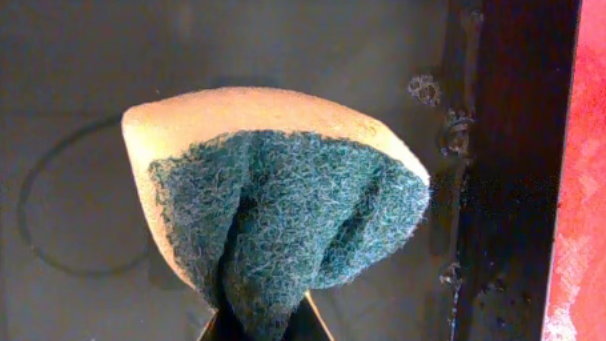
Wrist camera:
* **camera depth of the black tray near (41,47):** 12.6cm
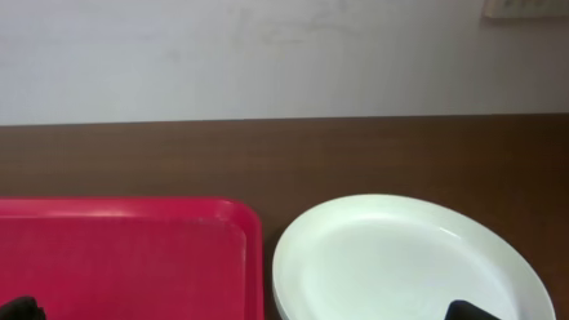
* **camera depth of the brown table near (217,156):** 52.5cm
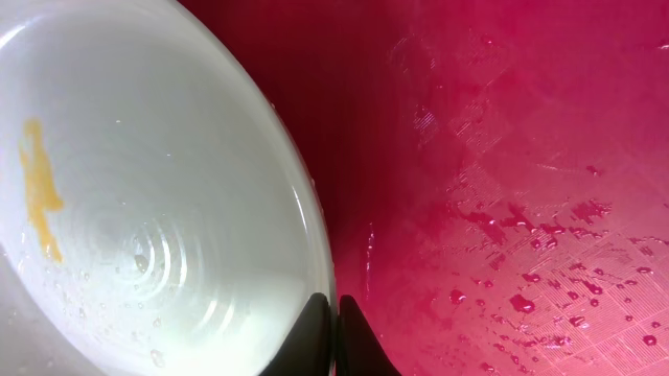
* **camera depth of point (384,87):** 9.4cm
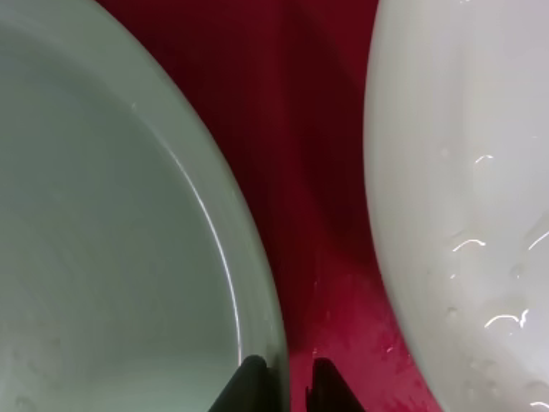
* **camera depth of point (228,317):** 10.9cm
